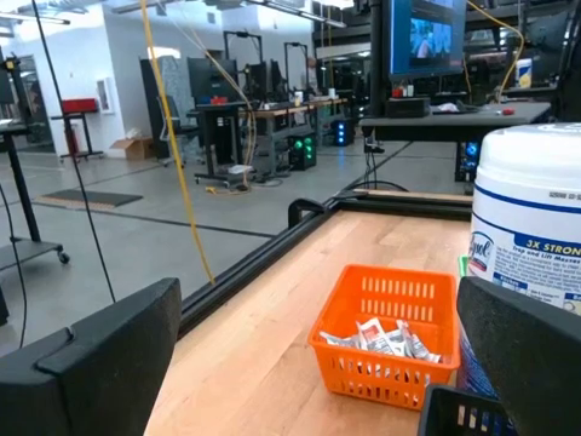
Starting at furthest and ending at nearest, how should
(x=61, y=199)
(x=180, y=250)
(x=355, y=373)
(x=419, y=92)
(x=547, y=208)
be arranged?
(x=61, y=199) → (x=180, y=250) → (x=419, y=92) → (x=355, y=373) → (x=547, y=208)

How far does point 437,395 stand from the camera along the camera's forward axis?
0.255 metres

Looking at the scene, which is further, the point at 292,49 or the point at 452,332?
the point at 292,49

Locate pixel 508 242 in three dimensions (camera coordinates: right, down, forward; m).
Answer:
(0.110, 0.013, 0.198)

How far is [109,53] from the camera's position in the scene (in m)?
4.677

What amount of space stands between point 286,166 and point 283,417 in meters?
3.889

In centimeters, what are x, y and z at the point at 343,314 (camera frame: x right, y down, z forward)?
(5.1, 9.4, 38.3)

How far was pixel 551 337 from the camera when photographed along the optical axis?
7.5 centimetres

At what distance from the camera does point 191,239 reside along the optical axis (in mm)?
2491

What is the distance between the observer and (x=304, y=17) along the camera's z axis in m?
4.918

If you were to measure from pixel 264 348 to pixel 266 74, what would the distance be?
12.887 ft

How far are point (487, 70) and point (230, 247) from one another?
9.391ft

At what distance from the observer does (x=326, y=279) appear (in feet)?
1.708

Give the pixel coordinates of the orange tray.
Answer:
(387, 345)

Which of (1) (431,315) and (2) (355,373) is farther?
(1) (431,315)

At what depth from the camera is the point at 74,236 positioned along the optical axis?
269.2 centimetres

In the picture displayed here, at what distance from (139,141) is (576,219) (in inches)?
208.84

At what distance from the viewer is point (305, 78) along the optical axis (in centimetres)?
485.8
